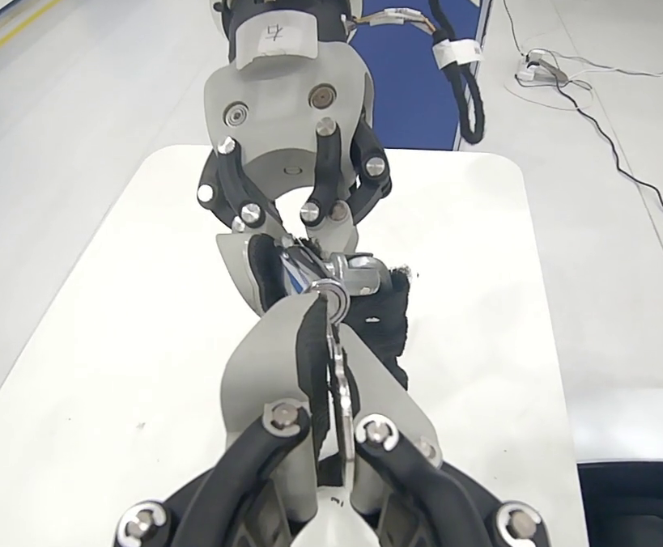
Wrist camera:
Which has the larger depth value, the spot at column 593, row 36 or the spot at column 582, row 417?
spot at column 593, row 36
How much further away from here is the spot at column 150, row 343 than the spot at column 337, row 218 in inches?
10.5
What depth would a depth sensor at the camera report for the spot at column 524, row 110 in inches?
72.3
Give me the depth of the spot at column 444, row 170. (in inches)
23.3
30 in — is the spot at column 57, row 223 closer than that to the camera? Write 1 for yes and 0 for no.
0
